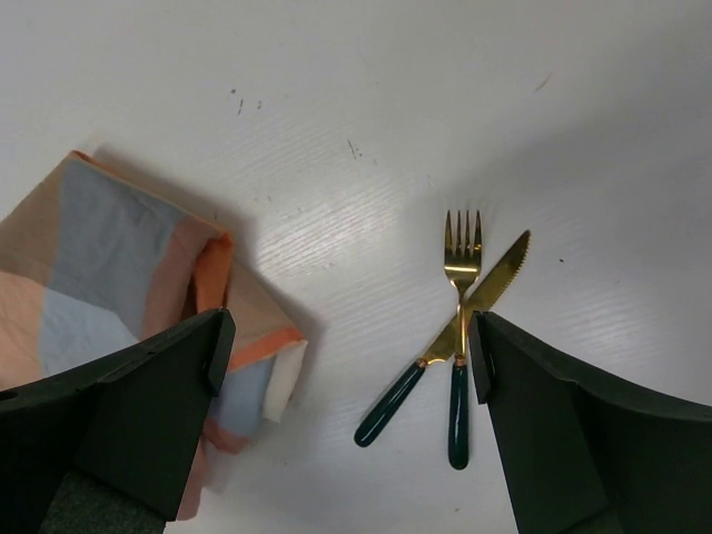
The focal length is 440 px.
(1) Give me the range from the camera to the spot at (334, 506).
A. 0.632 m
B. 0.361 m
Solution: B
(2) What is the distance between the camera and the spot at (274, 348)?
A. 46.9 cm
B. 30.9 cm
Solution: B
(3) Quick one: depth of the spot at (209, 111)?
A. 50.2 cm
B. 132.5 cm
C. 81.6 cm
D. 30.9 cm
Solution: D
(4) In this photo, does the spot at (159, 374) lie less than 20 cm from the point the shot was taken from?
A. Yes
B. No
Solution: A
